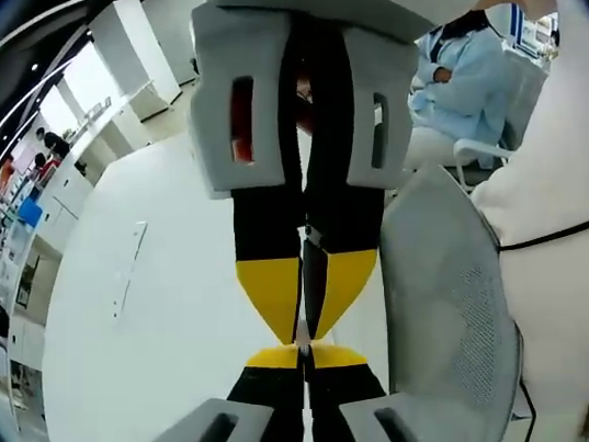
[INFO] closer to viewer the bare white round table at (154, 343) vs the surface at (474, 119): the bare white round table at (154, 343)
[INFO] the bare white round table at (154, 343) to the surface at (176, 158) straight line: 59 centimetres
[INFO] depth of the surface at (463, 112): 57 centimetres
[INFO] camera-to-surface at (218, 176) distance: 7 centimetres
[INFO] the surface at (174, 242) depth estimate: 49 centimetres
[INFO] the surface at (160, 81) distance to camera: 289 centimetres
[INFO] camera-to-surface at (199, 101) distance: 6 centimetres
